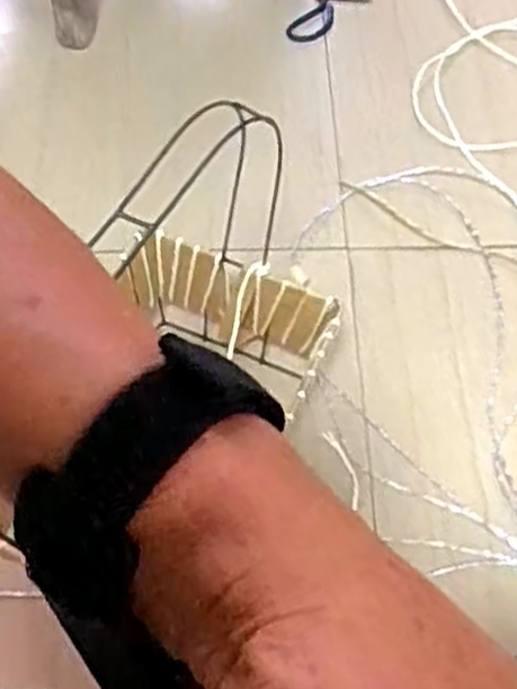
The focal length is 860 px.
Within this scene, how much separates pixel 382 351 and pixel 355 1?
0.594 meters

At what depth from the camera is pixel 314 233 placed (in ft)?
3.408

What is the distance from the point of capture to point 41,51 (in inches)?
46.02

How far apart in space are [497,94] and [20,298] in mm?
1075

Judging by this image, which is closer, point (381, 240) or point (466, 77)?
point (381, 240)

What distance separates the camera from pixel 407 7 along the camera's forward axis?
1.243 m

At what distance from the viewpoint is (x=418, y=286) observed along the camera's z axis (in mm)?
1026

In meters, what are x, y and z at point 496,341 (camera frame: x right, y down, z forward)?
(0.275, -0.004, 0.990)

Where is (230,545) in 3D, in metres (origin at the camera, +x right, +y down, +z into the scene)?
(-0.005, 0.039, 0.174)

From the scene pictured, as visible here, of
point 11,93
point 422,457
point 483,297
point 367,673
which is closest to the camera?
point 367,673

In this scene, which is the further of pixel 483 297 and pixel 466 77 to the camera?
pixel 466 77

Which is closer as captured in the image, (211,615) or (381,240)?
(211,615)

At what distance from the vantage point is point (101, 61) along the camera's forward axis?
1168mm

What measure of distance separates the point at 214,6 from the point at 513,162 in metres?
0.494

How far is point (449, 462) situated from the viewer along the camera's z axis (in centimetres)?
90.8

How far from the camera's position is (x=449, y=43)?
3.936ft

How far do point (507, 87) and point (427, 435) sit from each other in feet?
1.756

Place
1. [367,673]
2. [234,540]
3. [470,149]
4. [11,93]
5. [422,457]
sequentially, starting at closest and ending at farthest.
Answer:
[367,673]
[234,540]
[422,457]
[470,149]
[11,93]

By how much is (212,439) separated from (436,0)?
1.233m

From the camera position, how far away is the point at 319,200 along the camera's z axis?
3.479ft

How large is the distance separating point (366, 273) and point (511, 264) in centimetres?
18.0

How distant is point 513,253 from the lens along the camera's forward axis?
1.050m

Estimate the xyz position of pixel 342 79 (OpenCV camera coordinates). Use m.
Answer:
(0.116, -0.365, 1.163)
